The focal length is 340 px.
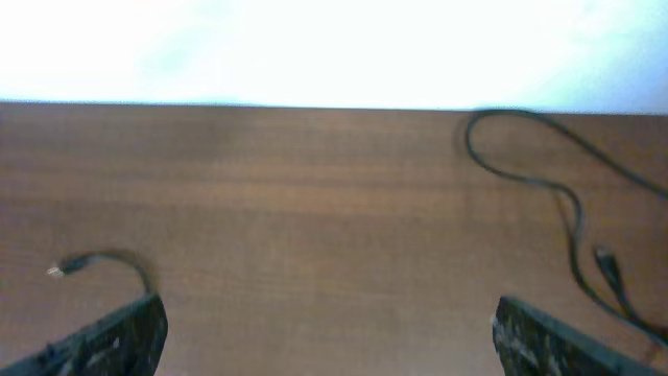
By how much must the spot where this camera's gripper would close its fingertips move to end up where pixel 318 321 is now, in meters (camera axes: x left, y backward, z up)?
(0.013, -0.274, -0.112)

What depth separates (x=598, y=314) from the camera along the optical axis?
1.145 feet

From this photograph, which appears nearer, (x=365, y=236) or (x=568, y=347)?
(x=568, y=347)

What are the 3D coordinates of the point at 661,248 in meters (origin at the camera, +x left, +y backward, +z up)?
(-0.361, -0.367, -0.067)

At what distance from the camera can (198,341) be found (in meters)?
0.37

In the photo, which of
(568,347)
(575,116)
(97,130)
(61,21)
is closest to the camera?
(568,347)

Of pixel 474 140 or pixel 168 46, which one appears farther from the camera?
pixel 474 140

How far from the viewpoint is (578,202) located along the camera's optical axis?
1.283ft

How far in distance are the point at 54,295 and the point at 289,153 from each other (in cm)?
33.0

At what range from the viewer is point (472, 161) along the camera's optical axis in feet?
1.38

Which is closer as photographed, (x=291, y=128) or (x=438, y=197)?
(x=438, y=197)

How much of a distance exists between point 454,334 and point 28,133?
0.63m

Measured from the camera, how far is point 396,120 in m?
0.45

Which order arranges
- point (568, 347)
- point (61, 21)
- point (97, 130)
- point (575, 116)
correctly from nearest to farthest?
1. point (568, 347)
2. point (61, 21)
3. point (575, 116)
4. point (97, 130)

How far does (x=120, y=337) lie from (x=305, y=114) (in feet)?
1.34

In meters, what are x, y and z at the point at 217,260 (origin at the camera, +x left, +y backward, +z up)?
(0.135, -0.402, -0.088)

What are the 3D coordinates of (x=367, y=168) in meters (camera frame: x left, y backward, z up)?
(-0.046, -0.427, 0.023)

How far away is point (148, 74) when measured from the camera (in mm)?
433

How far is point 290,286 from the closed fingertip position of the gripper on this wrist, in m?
0.30

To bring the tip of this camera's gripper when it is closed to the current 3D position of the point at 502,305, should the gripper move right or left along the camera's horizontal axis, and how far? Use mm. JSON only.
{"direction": "right", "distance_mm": 47}

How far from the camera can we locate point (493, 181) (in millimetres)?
408

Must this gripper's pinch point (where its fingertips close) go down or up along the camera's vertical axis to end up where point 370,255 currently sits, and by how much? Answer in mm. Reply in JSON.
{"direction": "down", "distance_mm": 44}

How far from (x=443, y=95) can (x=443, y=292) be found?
0.24 metres

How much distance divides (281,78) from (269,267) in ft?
0.75

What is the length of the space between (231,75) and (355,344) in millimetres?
347

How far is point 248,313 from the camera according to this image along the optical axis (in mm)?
377

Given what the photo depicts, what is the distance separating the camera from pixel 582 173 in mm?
403
